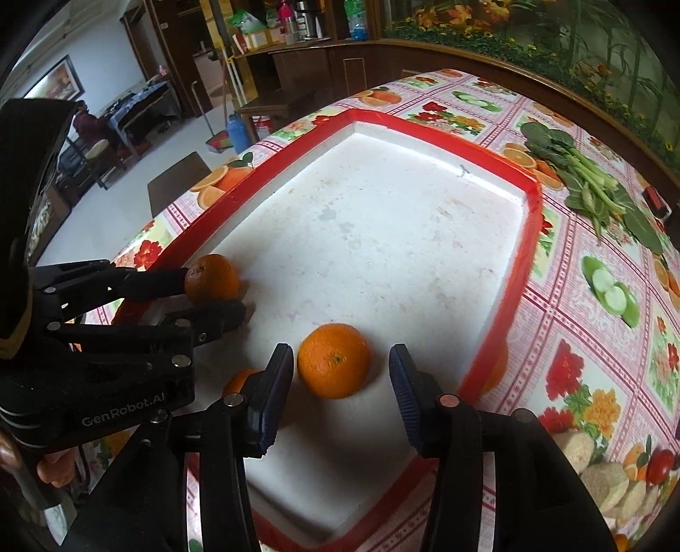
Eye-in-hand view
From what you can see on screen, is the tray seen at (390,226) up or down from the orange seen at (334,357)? up
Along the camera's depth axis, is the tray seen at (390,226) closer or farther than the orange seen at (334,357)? farther
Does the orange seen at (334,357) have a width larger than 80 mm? no
